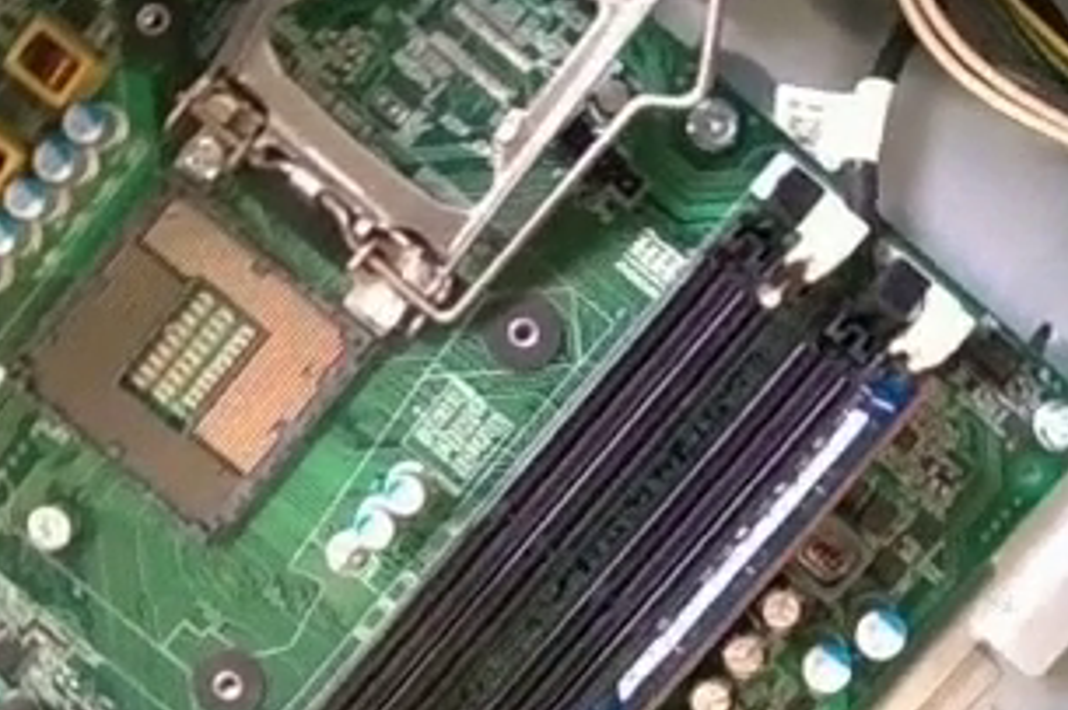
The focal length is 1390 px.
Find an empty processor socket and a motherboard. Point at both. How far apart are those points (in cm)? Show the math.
Empty processor socket: at (211, 334), depth ≈ 21.8 cm
Motherboard: at (120, 113), depth ≈ 21.4 cm
Difference across the image ≈ 3.6 cm
Depth difference = 21.8 − 21.4 = 0.4 cm
Distance = √(difference across the image² + depth difference²) = √(3.6² + 0.4²) = 3.6 cm
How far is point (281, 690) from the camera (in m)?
0.225
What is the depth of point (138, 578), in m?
0.223
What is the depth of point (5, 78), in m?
0.213
